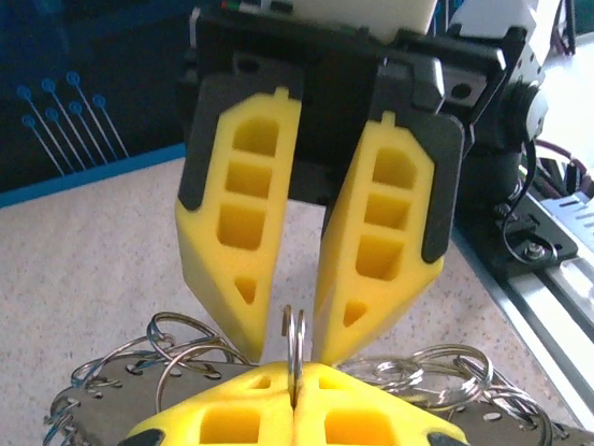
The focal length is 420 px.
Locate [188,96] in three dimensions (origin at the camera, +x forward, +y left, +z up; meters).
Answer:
(0.138, 0.036, 0.042)

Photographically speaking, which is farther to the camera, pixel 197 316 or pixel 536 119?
pixel 197 316

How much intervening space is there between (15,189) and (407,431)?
0.756 metres

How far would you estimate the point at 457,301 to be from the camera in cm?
32.6

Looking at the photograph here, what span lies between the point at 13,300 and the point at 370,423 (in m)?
0.489

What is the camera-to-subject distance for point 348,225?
3.92 inches

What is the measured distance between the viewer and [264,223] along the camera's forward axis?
0.097 meters

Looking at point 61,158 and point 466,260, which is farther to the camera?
point 61,158

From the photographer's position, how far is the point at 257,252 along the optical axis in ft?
0.313

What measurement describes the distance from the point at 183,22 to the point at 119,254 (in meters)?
0.325

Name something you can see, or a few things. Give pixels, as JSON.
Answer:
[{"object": "grey strip", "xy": [96, 416]}, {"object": "keyring", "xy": [294, 339]}]

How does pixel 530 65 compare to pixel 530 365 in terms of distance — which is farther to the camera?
pixel 530 65

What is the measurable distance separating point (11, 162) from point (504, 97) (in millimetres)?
685

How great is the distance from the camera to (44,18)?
53.5 centimetres

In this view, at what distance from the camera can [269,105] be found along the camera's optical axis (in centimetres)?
10.5

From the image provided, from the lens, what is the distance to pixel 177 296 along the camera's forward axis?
0.393 meters

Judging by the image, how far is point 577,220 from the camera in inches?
14.22

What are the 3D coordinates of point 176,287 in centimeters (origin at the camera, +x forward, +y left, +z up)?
(40.2, 11.7, -6.3)
